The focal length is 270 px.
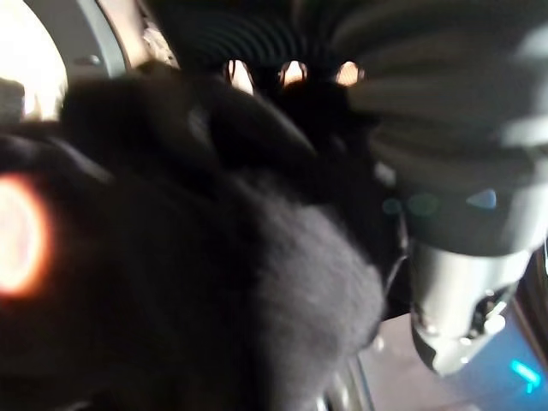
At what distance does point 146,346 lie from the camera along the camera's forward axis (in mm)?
69

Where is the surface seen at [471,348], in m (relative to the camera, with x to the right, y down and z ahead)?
(0.076, 0.051, 0.107)

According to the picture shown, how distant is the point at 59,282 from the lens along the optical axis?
71mm

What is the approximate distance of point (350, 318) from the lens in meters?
0.078

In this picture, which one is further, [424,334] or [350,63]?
[424,334]

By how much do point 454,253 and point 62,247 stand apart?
109 mm

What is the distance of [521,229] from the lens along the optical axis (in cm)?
6.7

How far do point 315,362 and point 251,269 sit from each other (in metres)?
0.030

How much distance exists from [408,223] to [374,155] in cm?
2.4

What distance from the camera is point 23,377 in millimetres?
66

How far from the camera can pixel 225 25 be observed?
0.064m

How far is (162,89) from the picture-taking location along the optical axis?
7.2 centimetres

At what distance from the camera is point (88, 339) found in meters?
0.069

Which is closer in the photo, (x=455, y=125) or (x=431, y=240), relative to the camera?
(x=455, y=125)

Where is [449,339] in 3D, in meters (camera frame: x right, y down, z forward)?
(0.066, 0.046, 0.104)
